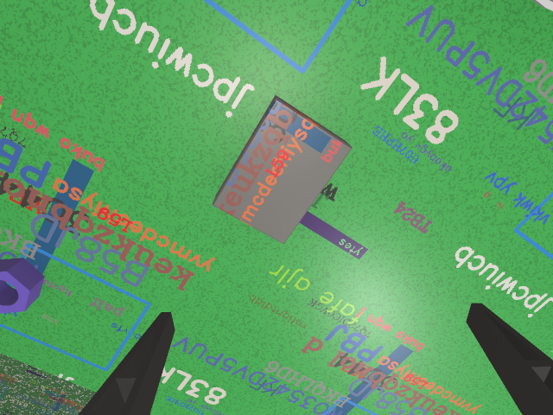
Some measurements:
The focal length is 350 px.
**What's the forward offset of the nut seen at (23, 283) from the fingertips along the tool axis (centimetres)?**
11.3

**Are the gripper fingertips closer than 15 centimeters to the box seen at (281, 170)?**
Yep.

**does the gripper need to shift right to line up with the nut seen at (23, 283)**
Nope.

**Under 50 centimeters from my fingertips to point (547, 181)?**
Yep.

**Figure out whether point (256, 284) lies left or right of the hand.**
left

